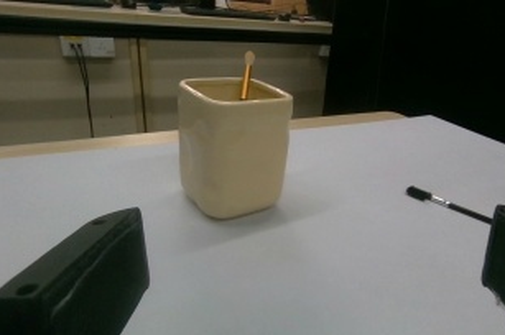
[request] Measure the width of the cup from the image.
[reply] about 0.095 m
[request] Using depth, how far is the cup near <232, 128> from the gold-handled makeup brush near <249, 53>?
[reply] about 0.110 m
